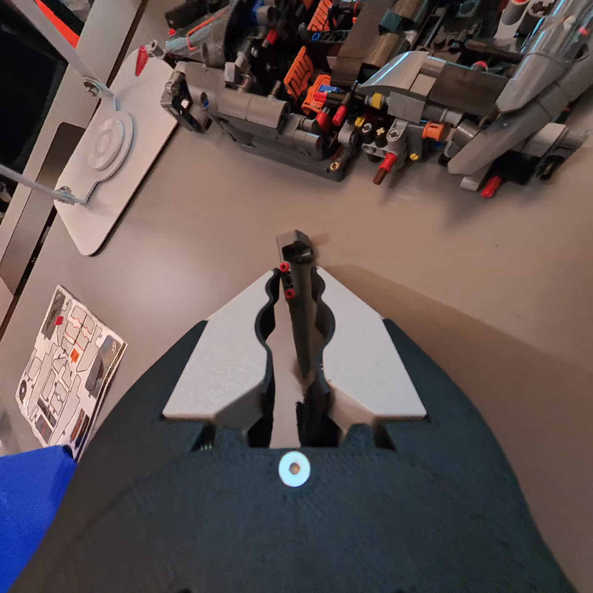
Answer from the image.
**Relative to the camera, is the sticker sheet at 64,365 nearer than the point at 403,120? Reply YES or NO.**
NO

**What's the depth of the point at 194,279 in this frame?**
That's 20.7 centimeters.

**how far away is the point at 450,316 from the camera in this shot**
Roughly 12.6 centimeters.

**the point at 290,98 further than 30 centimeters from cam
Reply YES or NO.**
NO

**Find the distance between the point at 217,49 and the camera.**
Depth: 14.9 centimeters.

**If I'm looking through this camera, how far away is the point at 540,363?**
The camera is 10.9 centimeters from the point at 540,363.

